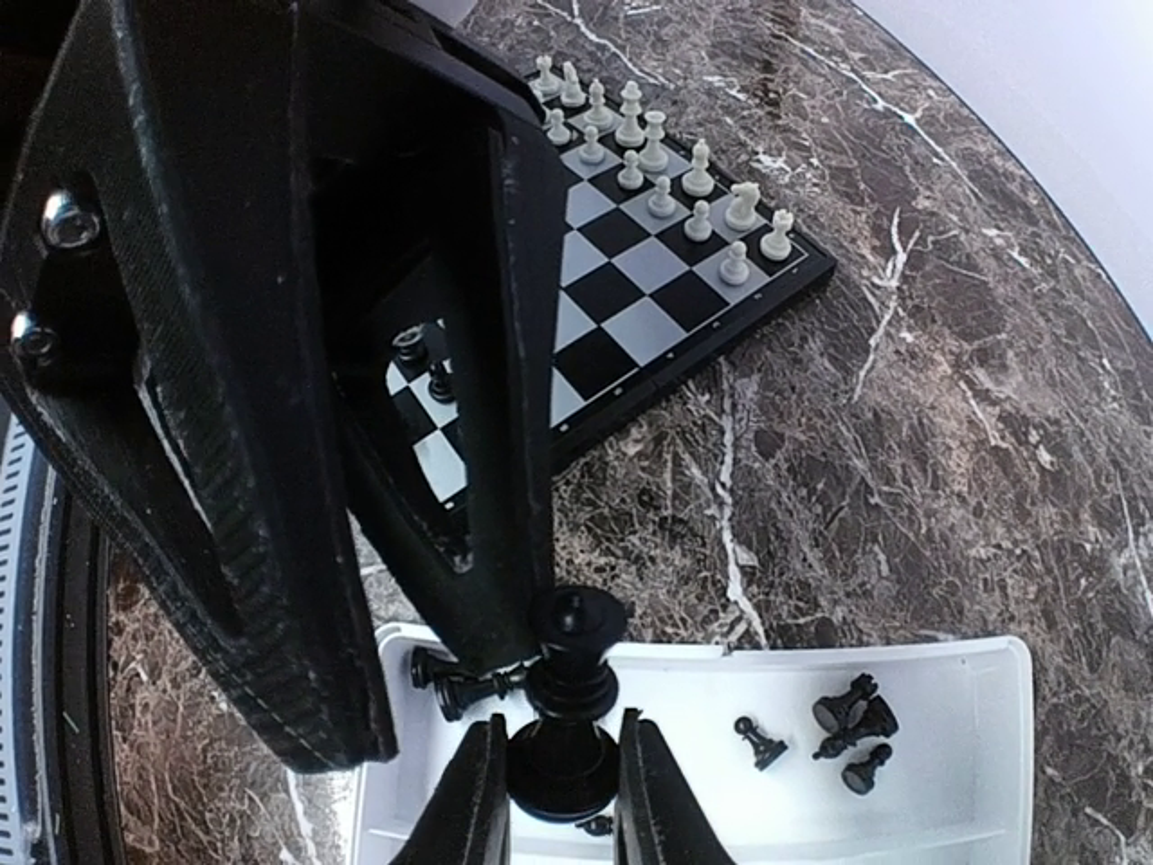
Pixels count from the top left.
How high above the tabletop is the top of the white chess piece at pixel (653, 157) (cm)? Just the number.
5.1
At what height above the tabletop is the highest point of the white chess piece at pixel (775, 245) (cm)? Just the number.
4.3
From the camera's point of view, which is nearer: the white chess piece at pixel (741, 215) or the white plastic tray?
white plastic tray
